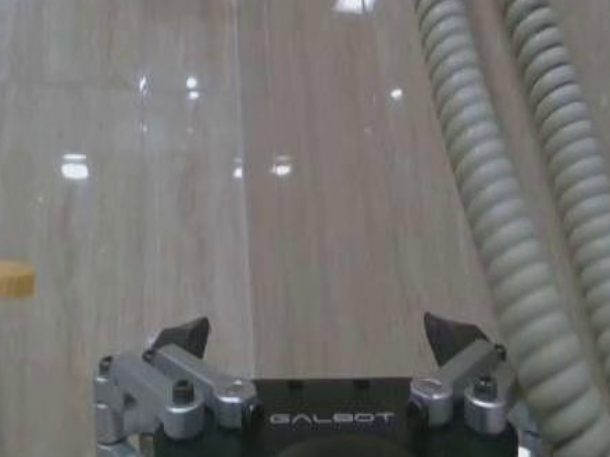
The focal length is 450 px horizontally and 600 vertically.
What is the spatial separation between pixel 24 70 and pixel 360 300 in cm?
72.5

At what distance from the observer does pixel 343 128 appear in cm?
37.3

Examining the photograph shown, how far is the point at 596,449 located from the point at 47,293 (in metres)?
0.764

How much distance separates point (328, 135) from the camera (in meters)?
0.405

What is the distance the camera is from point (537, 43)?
0.564 ft

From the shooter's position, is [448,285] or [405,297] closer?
[448,285]

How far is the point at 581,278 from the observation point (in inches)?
6.17

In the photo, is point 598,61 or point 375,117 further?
point 375,117

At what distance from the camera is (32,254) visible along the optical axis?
2.353 feet

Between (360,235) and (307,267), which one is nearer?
(360,235)

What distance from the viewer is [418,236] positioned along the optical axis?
26.5 centimetres

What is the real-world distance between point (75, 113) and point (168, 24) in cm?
21.6

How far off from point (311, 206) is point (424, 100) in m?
0.214

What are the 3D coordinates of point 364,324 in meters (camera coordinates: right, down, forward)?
(0.045, 0.053, 0.339)

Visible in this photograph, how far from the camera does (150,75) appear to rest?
826mm

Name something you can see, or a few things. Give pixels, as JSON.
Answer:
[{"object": "coiled cable", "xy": [495, 203]}]

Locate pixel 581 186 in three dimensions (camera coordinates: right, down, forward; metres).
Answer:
(0.097, -0.011, 0.156)

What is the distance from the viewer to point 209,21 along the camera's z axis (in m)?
0.877
